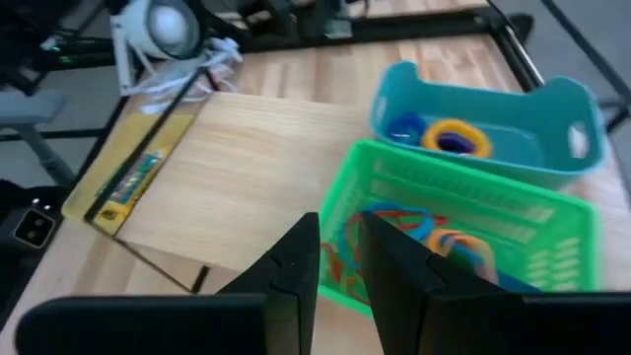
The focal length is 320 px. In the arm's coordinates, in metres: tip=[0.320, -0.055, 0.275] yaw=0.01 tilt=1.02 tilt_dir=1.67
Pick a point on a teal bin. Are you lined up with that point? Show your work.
Teal bin: at (528, 122)
Where the gripper would land, going straight down: (357, 328)
Offset right in the picture ≈ 0.170 m
Offset up in the picture ≈ 0.165 m
Picture right, in the arm's axes = (cos(yaw), sin(yaw)) = (cos(0.01), sin(0.01)) = (1.000, 0.010)
Picture up, in the arm's axes = (-sin(yaw), cos(yaw)) = (-0.010, 1.000)
Move = offset right × picture right + offset up × picture up = 0.170 × (1.000, 0.010) + 0.165 × (-0.010, 1.000) = (0.168, 0.167) m
New position = tip + move = (0.320, -0.055) + (0.168, 0.167) = (0.488, 0.112) m
Distance to move = √(0.168² + 0.167²) = 0.237 m
Lined up (within 0.02 m)? 0.237 ≥ 0.02, so no
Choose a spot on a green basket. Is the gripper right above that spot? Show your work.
Green basket: at (535, 223)
Where the gripper would land, going straight down: (357, 328)
Offset right in the picture ≈ 0.128 m
Offset up in the picture ≈ 0.058 m
Picture right, in the arm's axes = (cos(yaw), sin(yaw)) = (cos(0.01), sin(0.01)) = (1.000, 0.010)
Picture up, in the arm's axes = (-sin(yaw), cos(yaw)) = (-0.010, 1.000)
Move = offset right × picture right + offset up × picture up = 0.128 × (1.000, 0.010) + 0.058 × (-0.010, 1.000) = (0.127, 0.059) m
New position = tip + move = (0.320, -0.055) + (0.127, 0.059) = (0.447, 0.004) m
Distance to move = √(0.127² + 0.059²) = 0.140 m
Lined up (within 0.02 m)? 0.140 ≥ 0.02, so no
